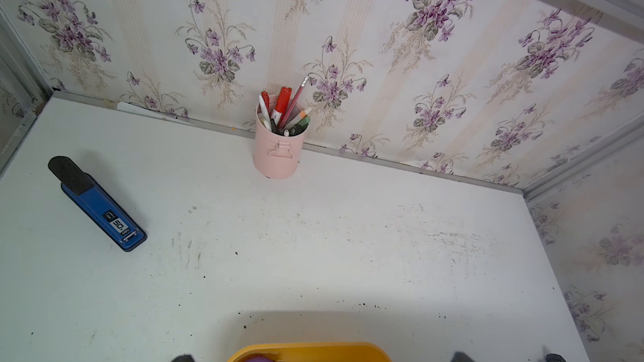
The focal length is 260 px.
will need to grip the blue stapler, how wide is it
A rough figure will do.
4 cm
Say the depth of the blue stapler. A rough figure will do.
37 cm
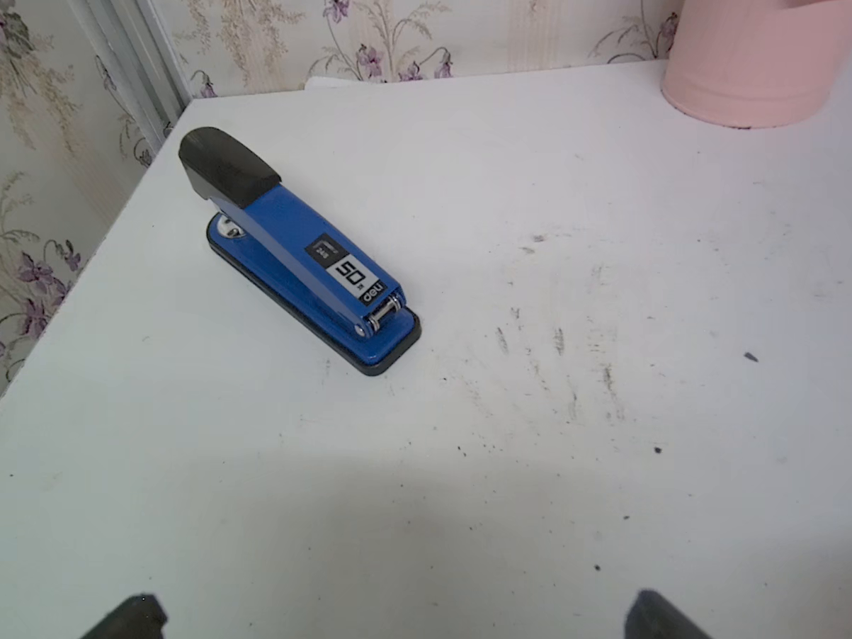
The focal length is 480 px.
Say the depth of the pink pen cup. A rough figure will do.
24 cm
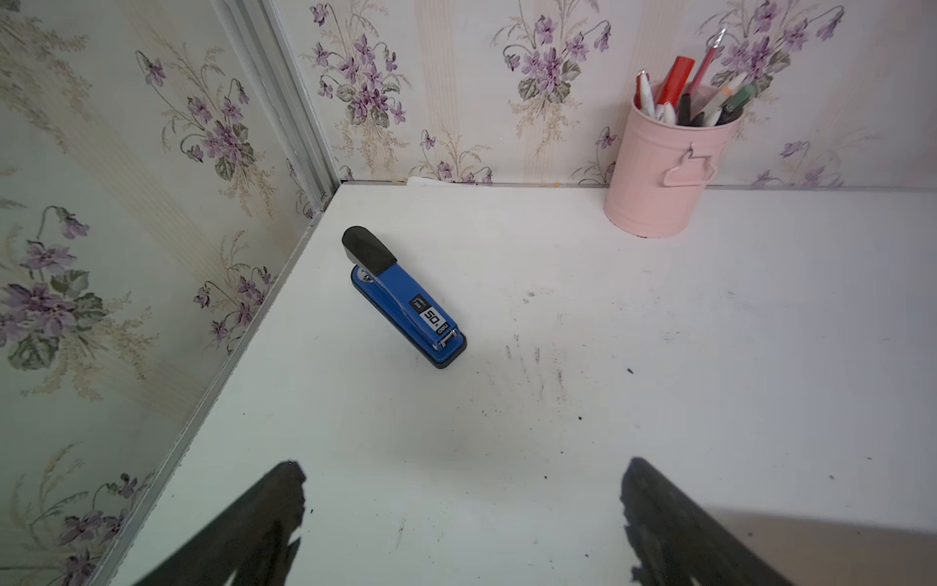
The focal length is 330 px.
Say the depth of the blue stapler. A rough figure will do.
28 cm
